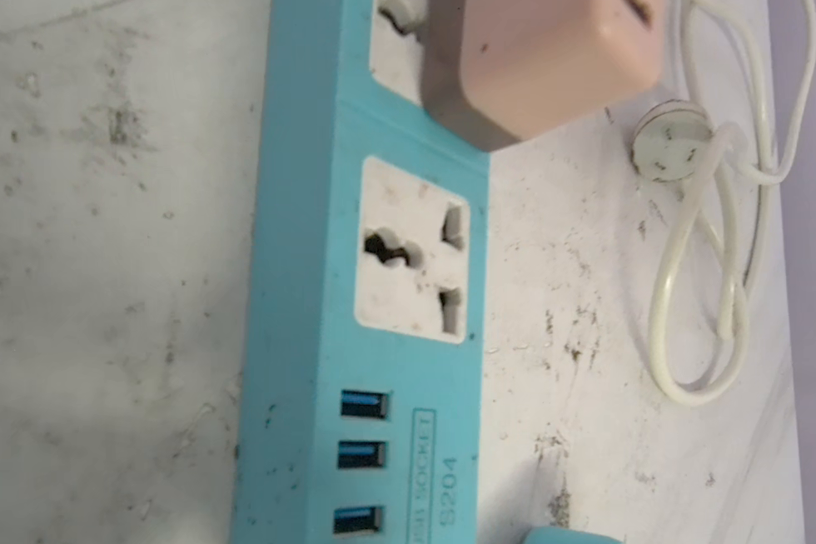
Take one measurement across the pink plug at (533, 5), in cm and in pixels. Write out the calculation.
True size ~ 5.1 cm
Opposite edges: (428, 5), (666, 5)
Apparent size = 666 - 428 = 238 px
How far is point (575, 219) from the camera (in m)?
0.23
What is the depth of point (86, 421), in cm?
10.8
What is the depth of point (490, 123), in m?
0.13
